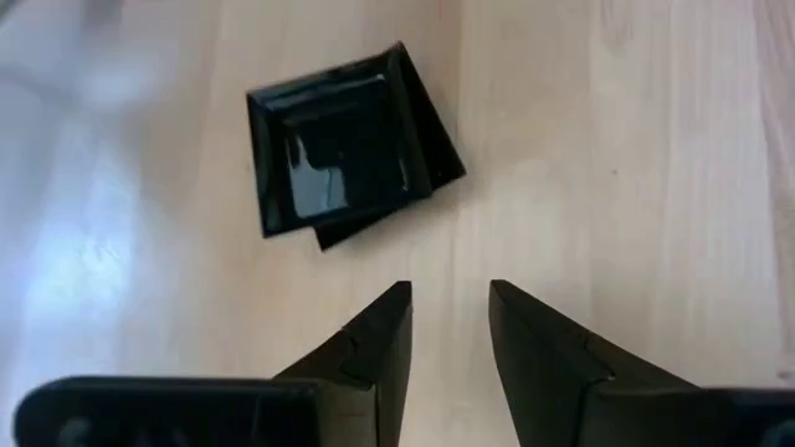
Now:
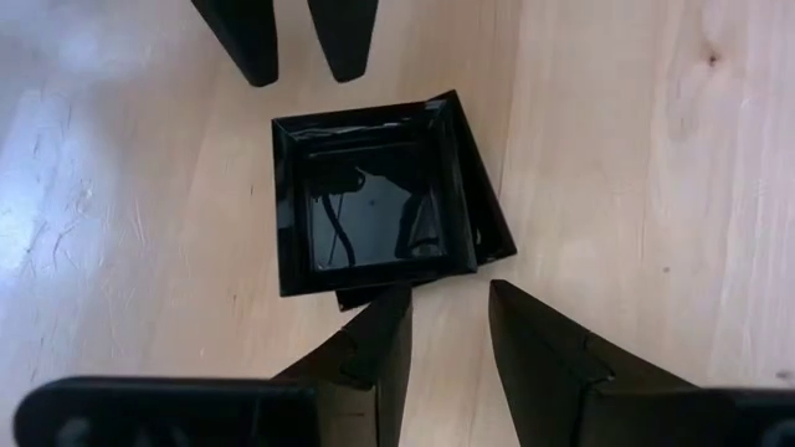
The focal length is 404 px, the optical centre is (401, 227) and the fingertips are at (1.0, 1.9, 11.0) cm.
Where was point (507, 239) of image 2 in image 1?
[458, 165]
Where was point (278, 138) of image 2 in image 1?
[252, 110]
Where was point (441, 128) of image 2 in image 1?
[393, 80]
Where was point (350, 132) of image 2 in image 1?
[317, 94]
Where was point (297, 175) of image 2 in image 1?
[275, 139]
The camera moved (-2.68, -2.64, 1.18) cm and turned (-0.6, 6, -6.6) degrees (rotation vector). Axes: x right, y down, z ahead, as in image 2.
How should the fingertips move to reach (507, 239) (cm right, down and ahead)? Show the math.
Match in image 1: (458, 165)
Lens distortion: small
Corrected for the turn = (458, 165) rotated by (0.6, -6, 6.6) degrees = (422, 166)
Disparity in x = 422 - 507 = -85 px
Pixels from centre = 422 - 401 = 21 px
Depth = (focal length * move right - pixels from centre * move ahead) / disparity = (404 * (-2.68) - 21 * 1.18) / (-85) = (-1082.72 - 24.78) / (-85) = -1107.5 / (-85) = 13.0 cm
Right of the camera = (x - centre x) * depth / focal length = (507 - 401) * 13.0 / 404 = 3.4 cm
Down from the camera = (y - centre y) * depth / focal length = (239 - 227) * 13.0 / 404 = 0.4 cm
From the fingertips = (right, down, depth) - fingertips = (3.4, 0.4, 13.0) - (1.0, 1.9, 11.0) = (2.4, -1.5, 2.0) cm
Would closing now pinch that exact spot? no
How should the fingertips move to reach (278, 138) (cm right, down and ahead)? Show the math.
Match in image 1: (252, 110)
Lens distortion: small
Corrected for the turn = (252, 110) rotated by (0.6, -6, 6.6) degrees = (217, 80)
Disparity in x = 217 - 278 = -61 px
Pixels from centre = 217 - 401 = -184 px
Depth = (focal length * move right - pixels from centre * move ahead) / disparity = (404 * (-2.68) - (-184) * 1.18) / (-61) = (-1082.72 - (-217.12)) / (-61) = -865.6 / (-61) = 14.2 cm
Right of the camera = (x - centre x) * depth / focal length = (278 - 401) * 14.2 / 404 = -4.3 cm
Down from the camera = (y - centre y) * depth / focal length = (138 - 227) * 14.2 / 404 = -3.1 cm
From the fingertips = (right, down, depth) - fingertips = (-4.3, -3.1, 14.2) - (1.0, 1.9, 11.0) = (-5.3, -5.0, 3.2) cm
Would closing now pinch that exact spot? no
